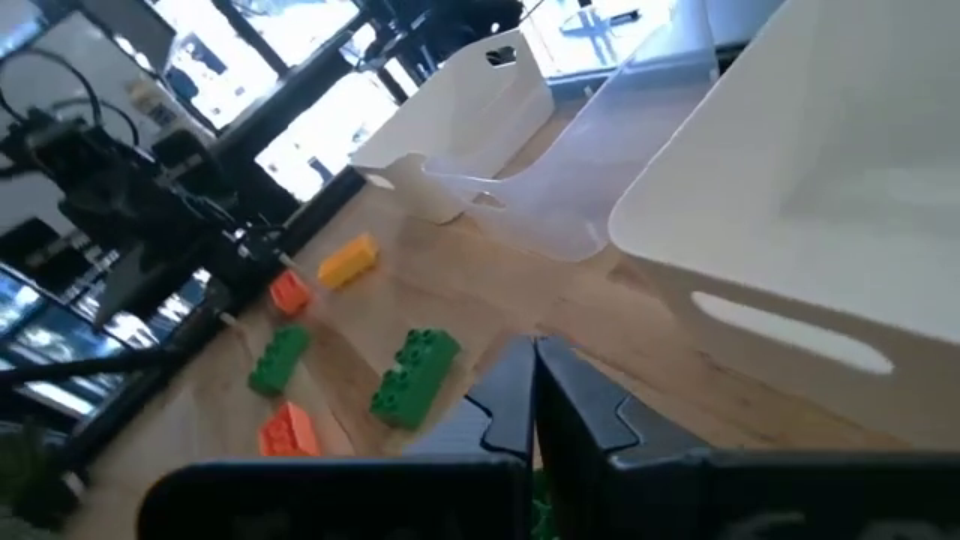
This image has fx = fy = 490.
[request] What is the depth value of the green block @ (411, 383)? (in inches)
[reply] 12 inches
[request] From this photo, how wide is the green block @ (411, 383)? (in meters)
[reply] 0.03 meters
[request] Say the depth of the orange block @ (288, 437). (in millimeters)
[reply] 337 millimeters
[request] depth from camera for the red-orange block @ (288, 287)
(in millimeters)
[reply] 547 millimeters
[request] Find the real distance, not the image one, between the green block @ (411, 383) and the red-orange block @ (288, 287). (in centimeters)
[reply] 31 centimeters
